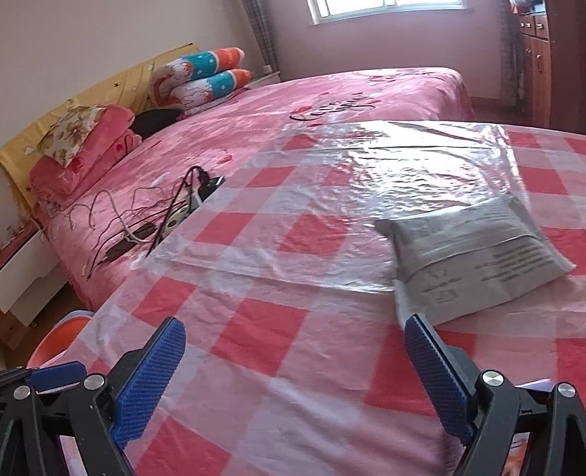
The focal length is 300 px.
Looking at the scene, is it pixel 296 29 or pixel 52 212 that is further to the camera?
pixel 296 29

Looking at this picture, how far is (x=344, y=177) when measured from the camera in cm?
33.9

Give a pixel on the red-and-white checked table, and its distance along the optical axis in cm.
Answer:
[295, 402], 15.1 cm

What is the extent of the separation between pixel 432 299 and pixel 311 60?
3.000 metres

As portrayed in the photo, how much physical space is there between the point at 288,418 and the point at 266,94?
173.3 centimetres

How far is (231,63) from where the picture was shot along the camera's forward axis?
196.0cm

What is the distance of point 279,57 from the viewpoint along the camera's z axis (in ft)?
8.812

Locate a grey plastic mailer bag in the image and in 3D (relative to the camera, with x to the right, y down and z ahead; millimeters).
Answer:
(477, 257), at (119, 12, 163)

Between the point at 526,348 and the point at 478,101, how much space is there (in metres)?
2.574

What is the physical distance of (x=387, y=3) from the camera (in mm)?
1878

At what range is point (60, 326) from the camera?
380 millimetres

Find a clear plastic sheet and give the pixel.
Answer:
(390,171)

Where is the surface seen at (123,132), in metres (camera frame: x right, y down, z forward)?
(-1.009, -0.628, 1.465)

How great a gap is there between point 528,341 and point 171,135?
168.0cm

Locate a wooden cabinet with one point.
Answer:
(558,55)

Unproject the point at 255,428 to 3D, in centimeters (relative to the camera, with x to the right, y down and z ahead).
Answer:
(-2.2, 10.9, 14.3)

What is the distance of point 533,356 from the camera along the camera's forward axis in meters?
0.118

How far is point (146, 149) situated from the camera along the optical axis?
1438mm

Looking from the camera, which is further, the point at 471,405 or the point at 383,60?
the point at 383,60

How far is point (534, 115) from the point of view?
1254 mm

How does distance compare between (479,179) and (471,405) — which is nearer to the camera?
(471,405)
